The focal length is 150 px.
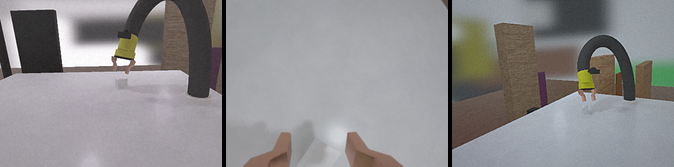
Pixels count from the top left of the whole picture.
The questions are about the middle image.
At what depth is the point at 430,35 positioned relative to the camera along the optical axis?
335 mm

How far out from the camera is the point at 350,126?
0.21 meters

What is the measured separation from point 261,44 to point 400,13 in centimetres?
30.1

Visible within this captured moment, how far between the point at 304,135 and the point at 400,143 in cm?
16.3

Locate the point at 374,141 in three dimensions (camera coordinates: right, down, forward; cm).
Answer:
(6.1, 8.5, 22.0)

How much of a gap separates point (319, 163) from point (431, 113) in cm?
25.1

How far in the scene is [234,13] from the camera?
0.20 metres

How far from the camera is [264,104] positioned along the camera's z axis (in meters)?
0.18

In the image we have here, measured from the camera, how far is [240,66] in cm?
18.6

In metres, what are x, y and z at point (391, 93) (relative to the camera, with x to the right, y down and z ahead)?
(0.092, 0.015, 0.248)

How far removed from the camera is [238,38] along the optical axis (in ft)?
0.64

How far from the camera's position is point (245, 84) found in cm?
18.2

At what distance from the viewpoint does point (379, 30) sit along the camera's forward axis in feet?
0.90

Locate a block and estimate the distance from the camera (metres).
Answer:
(317, 161), 0.156 metres

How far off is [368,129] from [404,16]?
10.61 inches
